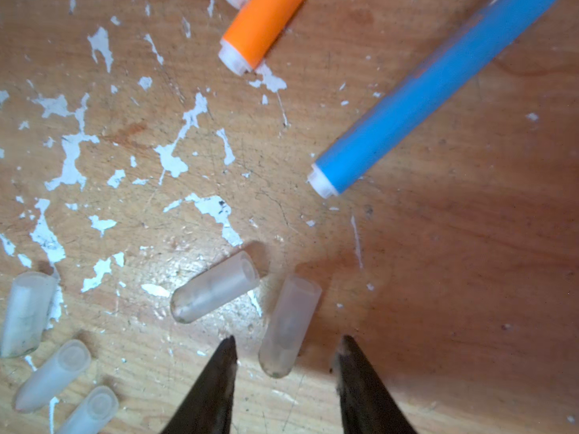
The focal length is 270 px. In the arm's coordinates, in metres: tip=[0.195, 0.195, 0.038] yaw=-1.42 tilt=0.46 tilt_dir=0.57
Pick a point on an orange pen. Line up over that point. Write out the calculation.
Orange pen: pixel (270, 13)
Spot straight below the gripper: (291, 331)
Error right in the image ≈ -0.007 m
Error up in the image ≈ 0.113 m
Image right, in the arm's axes = (cos(yaw), sin(yaw)) = (cos(-1.42), sin(-1.42)) = (0.150, -0.989)
Image up, in the arm's axes = (-sin(yaw), cos(yaw)) = (0.989, 0.150)
Move = error right × image right + error up × image up = -0.007 × (0.150, -0.989) + 0.113 × (0.989, 0.150) = (0.111, 0.024) m
Goal = tip + move = (0.195, 0.195) + (0.111, 0.024) = (0.306, 0.219) m
Distance to move = √(0.111² + 0.024²) = 0.114 m
Already lined up (within 0.02 m)? 0.114 ≥ 0.02, so no
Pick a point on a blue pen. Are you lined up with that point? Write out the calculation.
Blue pen: pixel (430, 75)
Spot straight below the gripper: (291, 331)
Error right in the image ≈ 0.048 m
Error up in the image ≈ 0.090 m
Image right, in the arm's axes = (cos(yaw), sin(yaw)) = (cos(-1.42), sin(-1.42)) = (0.150, -0.989)
Image up, in the arm's axes = (-sin(yaw), cos(yaw)) = (0.989, 0.150)
Move = error right × image right + error up × image up = 0.048 × (0.150, -0.989) + 0.090 × (0.989, 0.150) = (0.096, -0.034) m
Goal = tip + move = (0.195, 0.195) + (0.096, -0.034) = (0.291, 0.161) m
Distance to move = √(0.096² + (-0.034)²) = 0.102 m
Lined up (within 0.02 m)? 0.102 ≥ 0.02, so no
